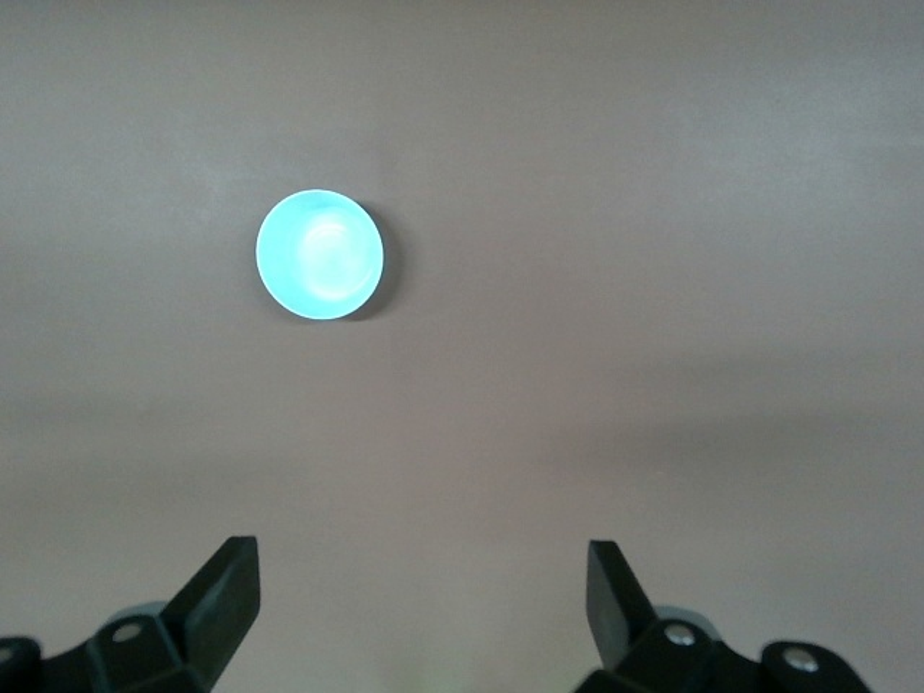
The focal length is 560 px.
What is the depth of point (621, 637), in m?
0.116
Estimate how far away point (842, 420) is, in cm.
57.8
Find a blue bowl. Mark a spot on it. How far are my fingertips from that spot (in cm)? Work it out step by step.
Where the fingertips would meet: at (428, 552), depth ≈ 16.4 cm
Blue bowl: at (319, 241), depth ≈ 55.5 cm
Forward = object depth − fingertip depth = 55.5 − 16.4 = 39.1 cm
Right of the fingertips ≈ -13.4 cm
Down from the fingertips ≈ -16.6 cm
Total distance = √(forward² + right² + down²) = √(39.1² + (-13.4)² + (-16.6)²) = 44.5 cm
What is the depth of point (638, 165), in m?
0.538
